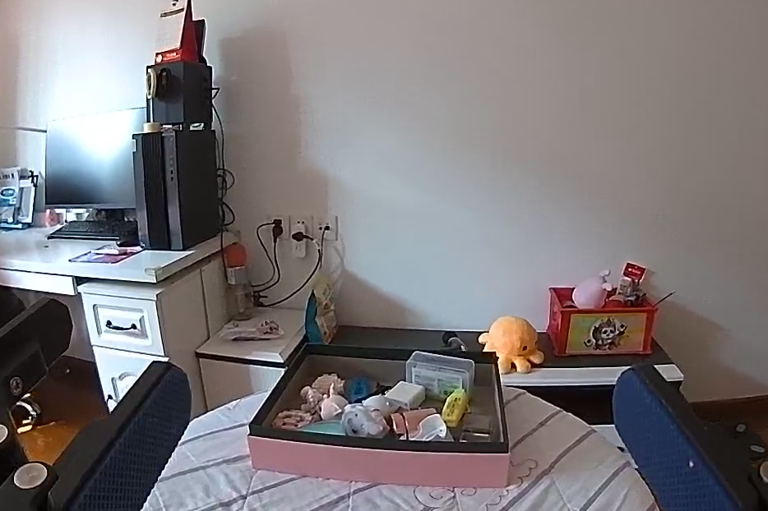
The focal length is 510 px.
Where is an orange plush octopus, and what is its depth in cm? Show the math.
Pixel: (511, 338)
Edges: (496, 318), (530, 370)
Span in pixels = sqrt((530 - 496)**2 + (370 - 318)**2) = 62 px
True span ~ 18.6 cm
Distance from the camera = focal length * true span / span in pixels = 510 * 18.6 / 62 = 153.0 cm
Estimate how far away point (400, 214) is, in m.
1.71
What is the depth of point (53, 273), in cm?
129.3
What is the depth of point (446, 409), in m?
0.58
